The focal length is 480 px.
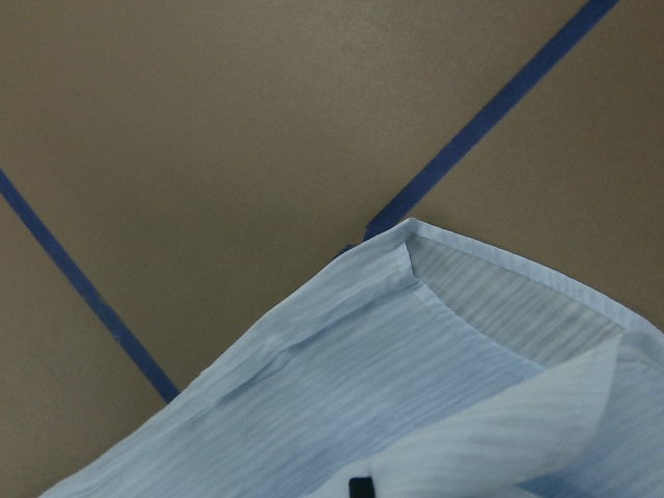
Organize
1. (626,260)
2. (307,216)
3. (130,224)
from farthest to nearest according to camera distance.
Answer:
1. (130,224)
2. (307,216)
3. (626,260)

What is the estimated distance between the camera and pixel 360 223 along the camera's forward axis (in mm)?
235

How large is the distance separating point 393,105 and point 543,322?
123 millimetres

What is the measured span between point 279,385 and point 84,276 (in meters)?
0.134

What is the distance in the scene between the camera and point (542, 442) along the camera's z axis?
6.85 inches

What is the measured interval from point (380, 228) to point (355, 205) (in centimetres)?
1.7

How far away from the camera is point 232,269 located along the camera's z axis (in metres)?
0.251

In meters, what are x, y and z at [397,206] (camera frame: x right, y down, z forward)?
(0.031, -0.020, 0.231)

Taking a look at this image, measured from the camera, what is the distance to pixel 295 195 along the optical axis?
0.803 ft

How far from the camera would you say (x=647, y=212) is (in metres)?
0.205

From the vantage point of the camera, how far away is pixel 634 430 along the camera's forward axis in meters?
0.190

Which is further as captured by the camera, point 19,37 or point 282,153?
point 19,37

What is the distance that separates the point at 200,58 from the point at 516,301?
20.8 cm

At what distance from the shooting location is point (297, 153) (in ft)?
0.808

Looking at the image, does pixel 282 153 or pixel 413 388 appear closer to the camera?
pixel 413 388

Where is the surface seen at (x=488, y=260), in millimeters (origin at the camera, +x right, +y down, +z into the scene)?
(70, 6, 218)

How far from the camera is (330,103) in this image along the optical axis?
9.61 inches

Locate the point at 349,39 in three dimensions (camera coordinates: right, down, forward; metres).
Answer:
(0.008, -0.106, 0.244)

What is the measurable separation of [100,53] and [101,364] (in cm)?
18.1

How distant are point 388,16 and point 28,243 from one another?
242 millimetres

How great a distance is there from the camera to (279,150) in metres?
0.249

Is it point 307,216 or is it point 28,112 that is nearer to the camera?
point 307,216

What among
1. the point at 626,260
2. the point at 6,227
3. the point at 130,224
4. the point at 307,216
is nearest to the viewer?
the point at 626,260
